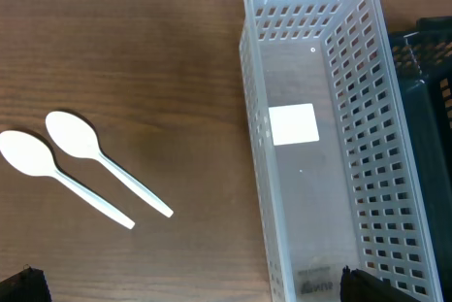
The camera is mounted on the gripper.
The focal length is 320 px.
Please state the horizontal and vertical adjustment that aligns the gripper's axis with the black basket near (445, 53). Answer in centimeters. Move the gripper 26.9 centimeters right and 4.2 centimeters up.
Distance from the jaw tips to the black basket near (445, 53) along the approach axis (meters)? About 0.282 meters along the axis.
